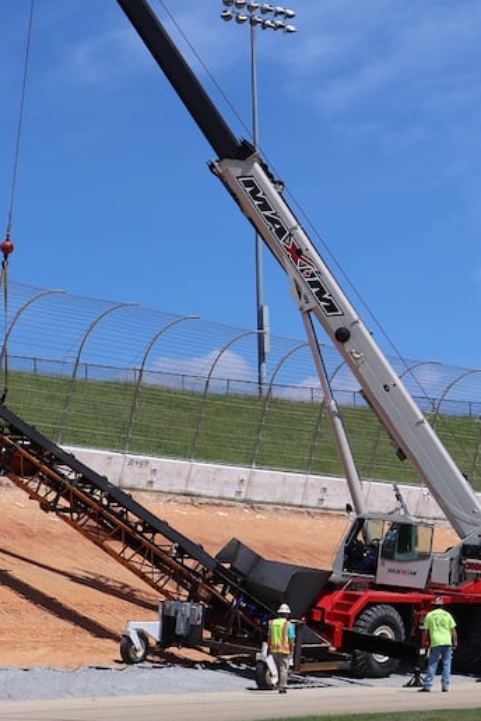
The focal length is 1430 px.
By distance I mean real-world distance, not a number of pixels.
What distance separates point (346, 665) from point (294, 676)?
3.18 feet

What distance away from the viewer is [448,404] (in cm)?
4404

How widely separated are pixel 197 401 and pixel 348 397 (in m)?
5.08

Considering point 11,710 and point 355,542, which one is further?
point 355,542

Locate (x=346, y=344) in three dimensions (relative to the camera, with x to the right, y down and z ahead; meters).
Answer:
(1.86, -0.28, 25.20)

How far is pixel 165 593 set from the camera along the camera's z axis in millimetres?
25756

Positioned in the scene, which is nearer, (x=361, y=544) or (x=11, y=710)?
(x=11, y=710)

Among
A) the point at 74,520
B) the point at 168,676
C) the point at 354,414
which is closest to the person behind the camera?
the point at 168,676

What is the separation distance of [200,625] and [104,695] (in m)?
3.75

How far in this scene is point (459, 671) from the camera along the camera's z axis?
2514 centimetres

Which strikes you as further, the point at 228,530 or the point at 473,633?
the point at 228,530

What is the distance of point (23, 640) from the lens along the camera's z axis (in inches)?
931

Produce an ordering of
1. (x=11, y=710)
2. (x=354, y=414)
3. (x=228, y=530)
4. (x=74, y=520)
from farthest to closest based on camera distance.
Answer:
(x=354, y=414)
(x=228, y=530)
(x=74, y=520)
(x=11, y=710)

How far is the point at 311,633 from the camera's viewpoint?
2323 cm

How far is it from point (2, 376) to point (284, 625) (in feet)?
48.5

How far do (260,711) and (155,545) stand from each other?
8055 millimetres

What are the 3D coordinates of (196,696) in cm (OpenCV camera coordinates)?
(-63, 477, 2031)

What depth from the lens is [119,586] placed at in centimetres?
2767

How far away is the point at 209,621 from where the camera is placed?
25048 millimetres

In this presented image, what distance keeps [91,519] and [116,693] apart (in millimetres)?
6458

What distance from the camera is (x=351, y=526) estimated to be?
25199 mm

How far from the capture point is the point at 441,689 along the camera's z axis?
2213 centimetres

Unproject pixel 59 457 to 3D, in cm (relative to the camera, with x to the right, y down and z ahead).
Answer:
(-329, 177, 2595)
